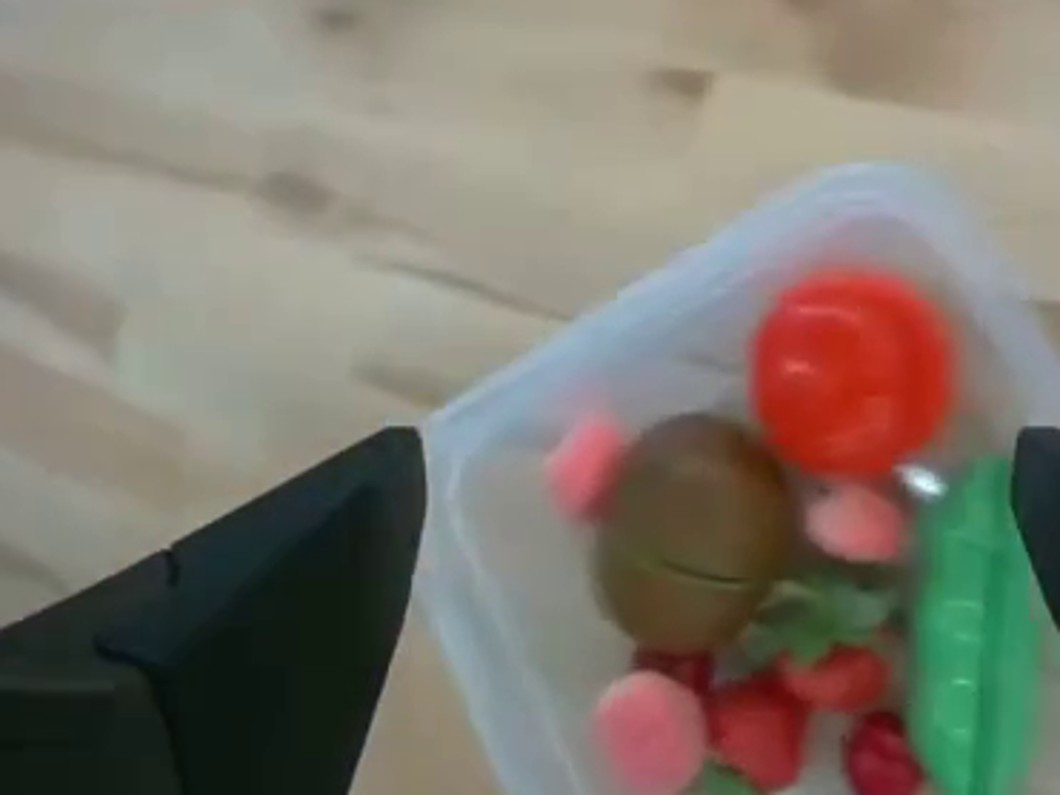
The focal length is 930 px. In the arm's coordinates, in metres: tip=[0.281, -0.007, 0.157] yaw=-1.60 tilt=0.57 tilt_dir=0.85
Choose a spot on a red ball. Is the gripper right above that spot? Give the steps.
Red ball: at (852, 370)
Where the gripper would land: (938, 387)
Error right in the picture: about -0.019 m
Error up in the picture: about 0.003 m
Picture right, in the arm's axes = (cos(yaw), sin(yaw)) = (cos(-1.60), sin(-1.60)) = (-0.029, -1.000)
Picture up, in the arm's axes = (-sin(yaw), cos(yaw)) = (1.000, -0.029)
Move = error right * picture right + error up * picture up = -0.019 * (-0.029, -1.000) + 0.003 * (1.000, -0.029) = (0.004, 0.019) m
Goal = tip + move = (0.281, -0.007) + (0.004, 0.019) = (0.285, 0.012) m
Distance to move = sqrt(0.004^2 + 0.019^2) = 0.019 m
Lined up (within 0.02 m)? 0.019 < 0.02, so yes
